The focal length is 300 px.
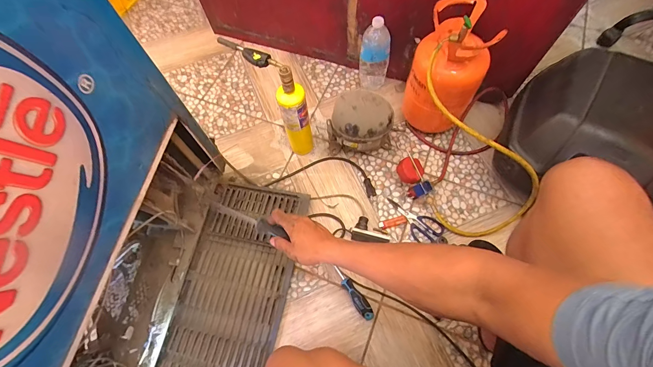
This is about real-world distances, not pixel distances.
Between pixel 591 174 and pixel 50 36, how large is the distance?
27.37 inches

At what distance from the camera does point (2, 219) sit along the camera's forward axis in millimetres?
329

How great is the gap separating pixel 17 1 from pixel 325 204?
70.1 cm

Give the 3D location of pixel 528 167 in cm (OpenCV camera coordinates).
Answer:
(43.9, -3.5, 65.9)

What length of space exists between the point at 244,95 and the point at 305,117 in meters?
0.386

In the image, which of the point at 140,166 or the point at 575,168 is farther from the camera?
the point at 140,166

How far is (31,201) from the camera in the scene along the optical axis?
356mm

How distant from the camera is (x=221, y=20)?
1131 millimetres

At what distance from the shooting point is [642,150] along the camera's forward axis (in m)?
0.590

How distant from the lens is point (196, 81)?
1114 mm

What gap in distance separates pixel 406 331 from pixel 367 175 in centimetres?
43.4

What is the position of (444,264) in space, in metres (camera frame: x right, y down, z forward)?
(0.147, 0.100, 0.377)

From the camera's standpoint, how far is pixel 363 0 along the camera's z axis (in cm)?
84.3

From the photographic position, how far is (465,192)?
0.888 metres

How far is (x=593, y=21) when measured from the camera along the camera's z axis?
3.724 ft

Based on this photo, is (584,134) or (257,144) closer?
(584,134)

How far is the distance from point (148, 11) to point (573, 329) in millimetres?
1650

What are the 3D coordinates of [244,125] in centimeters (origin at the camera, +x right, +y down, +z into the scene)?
(-27.4, -19.4, 102.0)

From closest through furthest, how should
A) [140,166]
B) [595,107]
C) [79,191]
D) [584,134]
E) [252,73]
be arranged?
[79,191] < [140,166] < [584,134] < [595,107] < [252,73]

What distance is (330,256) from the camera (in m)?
0.489

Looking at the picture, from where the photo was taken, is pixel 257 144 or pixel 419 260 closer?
pixel 419 260

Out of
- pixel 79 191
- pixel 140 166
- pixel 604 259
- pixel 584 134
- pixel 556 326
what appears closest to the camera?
pixel 556 326

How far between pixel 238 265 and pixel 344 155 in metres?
0.444
